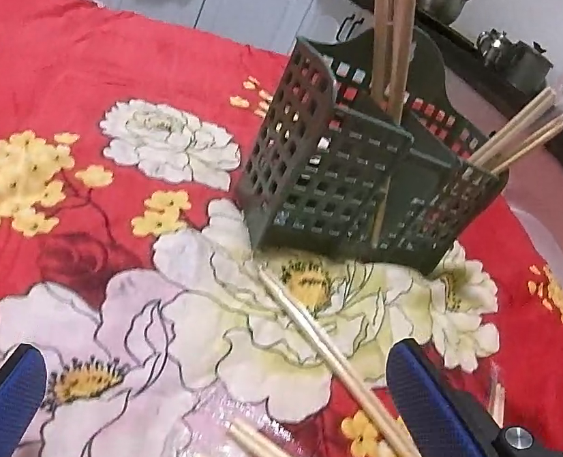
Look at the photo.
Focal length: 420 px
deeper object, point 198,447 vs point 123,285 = point 123,285
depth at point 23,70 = 295 millimetres
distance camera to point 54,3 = 439 millimetres
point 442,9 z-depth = 1279 millimetres
